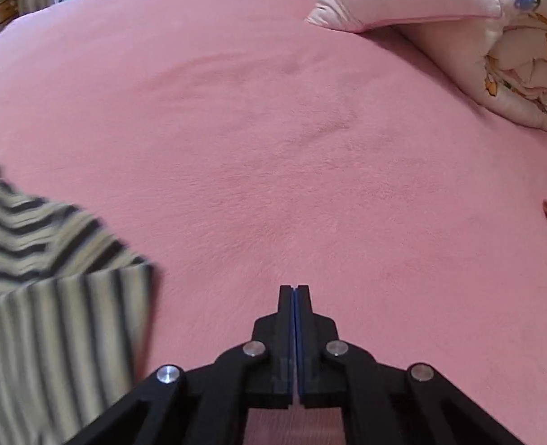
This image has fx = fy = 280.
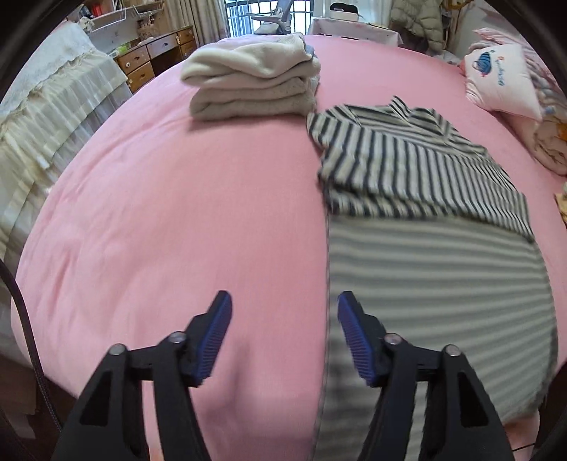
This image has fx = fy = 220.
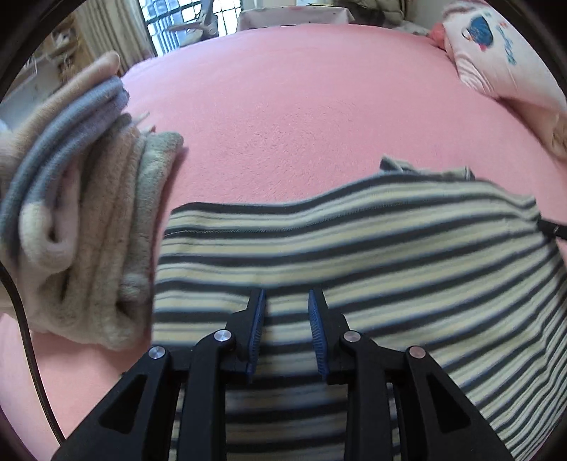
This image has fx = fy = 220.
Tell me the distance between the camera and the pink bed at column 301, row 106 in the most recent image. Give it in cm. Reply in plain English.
Around 19.8 cm.
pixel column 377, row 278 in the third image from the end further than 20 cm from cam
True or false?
False.
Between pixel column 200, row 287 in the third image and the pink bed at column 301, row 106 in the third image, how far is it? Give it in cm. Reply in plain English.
About 19.8 cm, straight-line.
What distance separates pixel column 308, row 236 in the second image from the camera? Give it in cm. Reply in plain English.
Depth: 21.2 cm.
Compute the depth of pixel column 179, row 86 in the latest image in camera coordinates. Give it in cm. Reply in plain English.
That's 28.4 cm.
